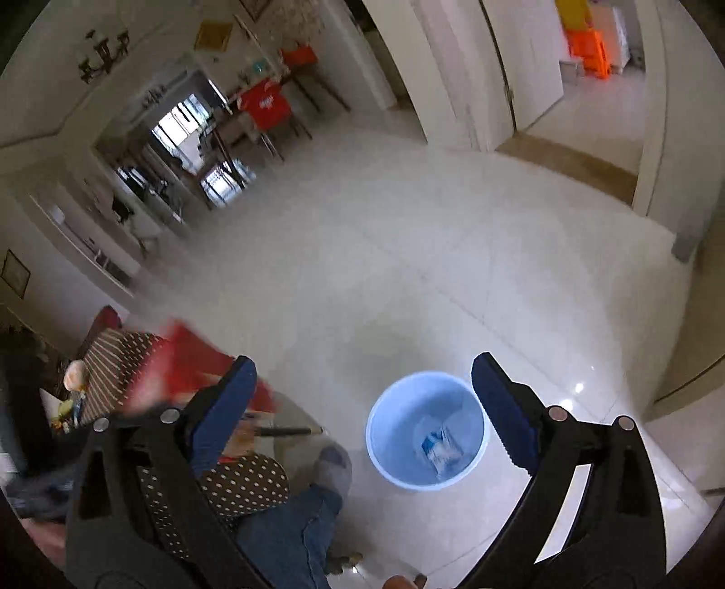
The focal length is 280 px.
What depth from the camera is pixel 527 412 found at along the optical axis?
7.1cm

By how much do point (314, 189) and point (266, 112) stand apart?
1141 millimetres

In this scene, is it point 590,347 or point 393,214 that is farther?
point 393,214

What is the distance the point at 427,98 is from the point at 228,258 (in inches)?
65.61

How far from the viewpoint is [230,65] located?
2875 millimetres

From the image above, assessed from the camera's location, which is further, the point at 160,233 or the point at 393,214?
the point at 160,233

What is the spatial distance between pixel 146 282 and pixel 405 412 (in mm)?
3487

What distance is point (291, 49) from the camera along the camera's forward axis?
7.484ft

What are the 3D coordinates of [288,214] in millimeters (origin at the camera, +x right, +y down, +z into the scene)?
(-509, -445, 1795)

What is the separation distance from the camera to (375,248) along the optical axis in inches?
49.03

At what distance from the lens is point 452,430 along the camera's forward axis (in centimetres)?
62.9

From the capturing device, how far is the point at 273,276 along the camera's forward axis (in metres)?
1.47

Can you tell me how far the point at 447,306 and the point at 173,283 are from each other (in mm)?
2399

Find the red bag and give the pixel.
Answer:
[190, 363]

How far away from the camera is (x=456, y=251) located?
104.4 cm

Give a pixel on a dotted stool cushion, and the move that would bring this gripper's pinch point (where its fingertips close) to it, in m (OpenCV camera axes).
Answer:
(245, 480), offset (-0.136, 0.190, 0.107)

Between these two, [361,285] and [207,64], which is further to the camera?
[207,64]

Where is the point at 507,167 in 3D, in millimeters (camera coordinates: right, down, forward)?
(717, -567, 1184)

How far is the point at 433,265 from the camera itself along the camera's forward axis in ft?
3.46
